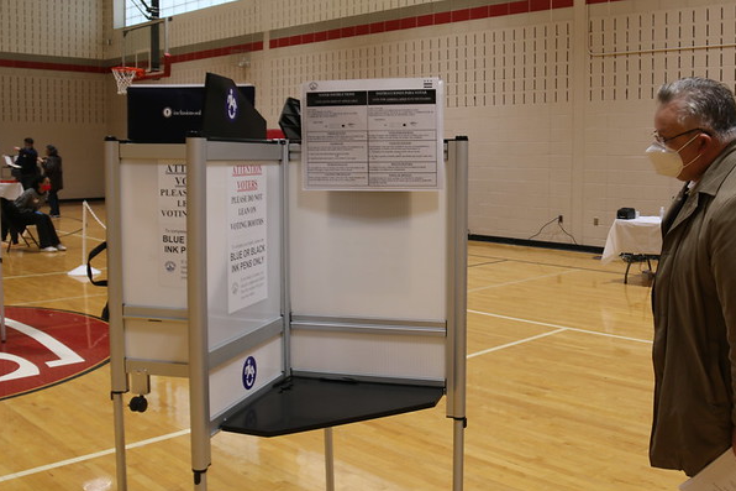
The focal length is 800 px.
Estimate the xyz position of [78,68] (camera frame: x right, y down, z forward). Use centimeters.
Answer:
(-742, -454, 2077)

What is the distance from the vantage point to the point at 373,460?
12.5ft

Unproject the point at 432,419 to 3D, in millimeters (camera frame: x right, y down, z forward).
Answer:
(353, 943, 4351)

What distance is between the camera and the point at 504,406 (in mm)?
4579

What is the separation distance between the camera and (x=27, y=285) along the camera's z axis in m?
8.96

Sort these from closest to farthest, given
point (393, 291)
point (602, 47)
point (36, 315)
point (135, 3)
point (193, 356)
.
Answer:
point (193, 356), point (393, 291), point (36, 315), point (602, 47), point (135, 3)

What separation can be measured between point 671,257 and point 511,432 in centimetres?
232

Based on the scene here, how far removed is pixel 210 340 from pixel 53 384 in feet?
11.4

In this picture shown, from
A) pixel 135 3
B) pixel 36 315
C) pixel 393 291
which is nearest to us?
pixel 393 291

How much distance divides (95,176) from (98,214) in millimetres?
3129

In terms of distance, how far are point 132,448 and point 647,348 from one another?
372 cm

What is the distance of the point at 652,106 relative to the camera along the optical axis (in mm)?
10503

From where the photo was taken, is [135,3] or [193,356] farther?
[135,3]

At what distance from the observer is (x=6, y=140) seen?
1966 centimetres

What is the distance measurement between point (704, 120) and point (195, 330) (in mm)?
1404

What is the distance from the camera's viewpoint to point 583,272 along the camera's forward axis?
957 cm

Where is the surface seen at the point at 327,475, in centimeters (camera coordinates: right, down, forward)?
(-16, 93, 328)

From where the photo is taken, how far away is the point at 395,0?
13.4 meters

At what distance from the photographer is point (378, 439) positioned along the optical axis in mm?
4070

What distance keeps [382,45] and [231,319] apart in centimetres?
1206

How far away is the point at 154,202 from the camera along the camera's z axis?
2.44m

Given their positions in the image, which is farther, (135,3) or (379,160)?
(135,3)

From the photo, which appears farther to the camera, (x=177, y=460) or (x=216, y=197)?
(x=177, y=460)
